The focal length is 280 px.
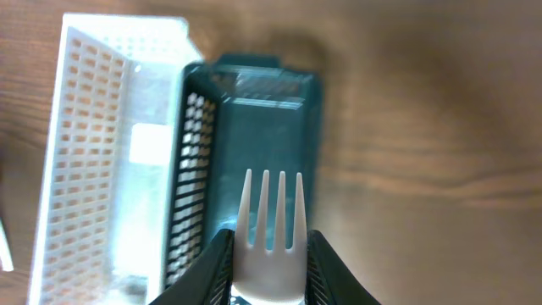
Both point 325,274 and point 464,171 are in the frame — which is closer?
point 325,274

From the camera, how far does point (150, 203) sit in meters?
0.333

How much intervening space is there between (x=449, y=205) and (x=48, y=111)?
1.637 feet

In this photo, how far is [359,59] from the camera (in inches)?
12.12

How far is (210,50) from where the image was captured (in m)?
0.329

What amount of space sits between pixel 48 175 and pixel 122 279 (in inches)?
6.42

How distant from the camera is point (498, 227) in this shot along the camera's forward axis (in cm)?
28.7

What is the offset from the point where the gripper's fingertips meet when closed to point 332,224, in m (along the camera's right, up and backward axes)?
(0.072, -0.047, -0.214)

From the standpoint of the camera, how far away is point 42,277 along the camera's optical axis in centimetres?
25.5

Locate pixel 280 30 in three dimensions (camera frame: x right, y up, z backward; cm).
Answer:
(1.4, 14.1, -32.0)

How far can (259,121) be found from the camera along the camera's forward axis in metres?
0.317

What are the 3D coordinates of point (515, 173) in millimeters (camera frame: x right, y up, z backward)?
(259, -23, -286)

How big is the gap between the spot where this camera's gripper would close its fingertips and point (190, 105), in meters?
0.197

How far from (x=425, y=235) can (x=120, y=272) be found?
362 millimetres

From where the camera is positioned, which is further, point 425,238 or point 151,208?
point 151,208

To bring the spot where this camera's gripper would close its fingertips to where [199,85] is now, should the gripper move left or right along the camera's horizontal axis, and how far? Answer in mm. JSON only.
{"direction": "left", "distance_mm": 66}

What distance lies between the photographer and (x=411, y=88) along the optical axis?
30.0 cm

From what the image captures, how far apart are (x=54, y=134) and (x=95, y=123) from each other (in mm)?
44

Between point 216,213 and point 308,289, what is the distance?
0.250 metres

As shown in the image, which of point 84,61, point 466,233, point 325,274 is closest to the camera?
point 325,274

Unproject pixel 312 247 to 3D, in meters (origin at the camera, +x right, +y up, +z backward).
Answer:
(0.013, -0.029, -0.082)

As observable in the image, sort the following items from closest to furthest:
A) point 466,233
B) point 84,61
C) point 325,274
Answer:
point 325,274, point 84,61, point 466,233

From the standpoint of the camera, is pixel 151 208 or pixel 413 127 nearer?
pixel 413 127

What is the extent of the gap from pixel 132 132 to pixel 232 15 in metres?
0.187

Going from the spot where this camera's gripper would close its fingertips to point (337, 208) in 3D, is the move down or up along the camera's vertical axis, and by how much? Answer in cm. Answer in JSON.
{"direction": "down", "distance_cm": 3.0}

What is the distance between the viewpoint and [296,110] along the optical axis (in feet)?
1.022

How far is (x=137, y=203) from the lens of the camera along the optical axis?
0.336 metres
